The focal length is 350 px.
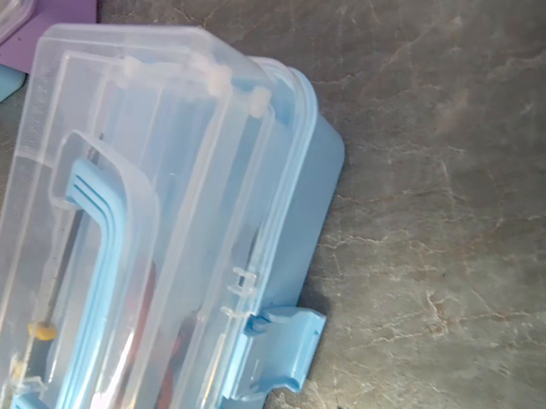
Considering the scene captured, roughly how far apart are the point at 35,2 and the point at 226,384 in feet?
1.17

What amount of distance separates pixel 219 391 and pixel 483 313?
0.443 ft

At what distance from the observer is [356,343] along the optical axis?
0.685ft

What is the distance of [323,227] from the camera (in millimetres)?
228

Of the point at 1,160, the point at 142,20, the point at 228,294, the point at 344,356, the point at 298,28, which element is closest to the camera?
the point at 228,294

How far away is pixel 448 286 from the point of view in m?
0.19

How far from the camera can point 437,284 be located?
19.4 cm

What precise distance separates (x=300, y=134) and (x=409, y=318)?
112mm

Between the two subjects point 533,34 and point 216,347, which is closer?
point 216,347

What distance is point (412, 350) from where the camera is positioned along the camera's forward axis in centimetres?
19.5

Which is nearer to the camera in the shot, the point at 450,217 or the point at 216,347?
the point at 216,347

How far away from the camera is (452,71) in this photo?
8.16 inches

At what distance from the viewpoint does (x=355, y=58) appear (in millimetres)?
234

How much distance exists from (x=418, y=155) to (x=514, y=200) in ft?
0.16

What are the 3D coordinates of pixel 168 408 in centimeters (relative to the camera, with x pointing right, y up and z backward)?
(-4.9, -8.8, -15.3)

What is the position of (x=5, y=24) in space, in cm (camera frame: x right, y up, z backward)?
(-26.5, 16.5, -33.9)

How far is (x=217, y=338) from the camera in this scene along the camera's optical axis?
0.16m

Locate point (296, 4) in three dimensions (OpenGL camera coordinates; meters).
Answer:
(0.015, 0.127, -0.260)

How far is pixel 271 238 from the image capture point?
0.541 ft

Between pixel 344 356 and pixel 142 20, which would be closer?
pixel 344 356

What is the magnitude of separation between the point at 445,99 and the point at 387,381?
148 millimetres

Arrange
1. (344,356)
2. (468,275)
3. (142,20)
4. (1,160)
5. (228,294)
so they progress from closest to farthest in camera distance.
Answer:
(228,294) < (468,275) < (344,356) < (142,20) < (1,160)

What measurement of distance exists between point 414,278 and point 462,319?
1.14 inches
